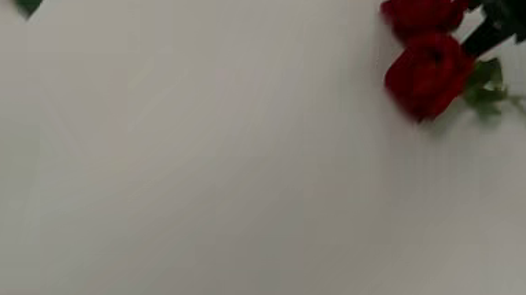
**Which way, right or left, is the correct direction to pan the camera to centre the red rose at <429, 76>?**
Right.

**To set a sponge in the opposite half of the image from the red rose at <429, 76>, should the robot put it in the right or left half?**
Left.

